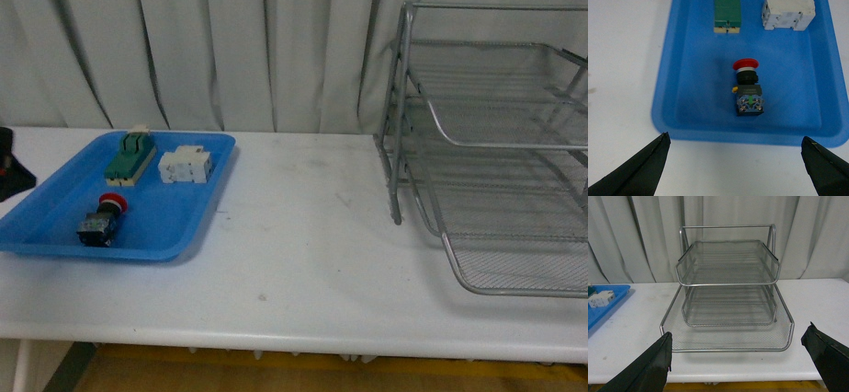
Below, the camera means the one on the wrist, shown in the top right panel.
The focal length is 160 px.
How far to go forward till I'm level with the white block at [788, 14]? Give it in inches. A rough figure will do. 9 inches.
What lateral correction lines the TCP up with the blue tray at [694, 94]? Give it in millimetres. Roughly 45 millimetres to the left.
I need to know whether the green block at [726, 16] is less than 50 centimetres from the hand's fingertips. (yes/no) Yes.
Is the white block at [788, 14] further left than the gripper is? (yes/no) No.
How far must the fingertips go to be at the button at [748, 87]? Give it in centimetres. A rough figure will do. Distance is 13 centimetres.
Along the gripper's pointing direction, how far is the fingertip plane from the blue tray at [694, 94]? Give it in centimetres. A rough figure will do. I'd say 15 centimetres.
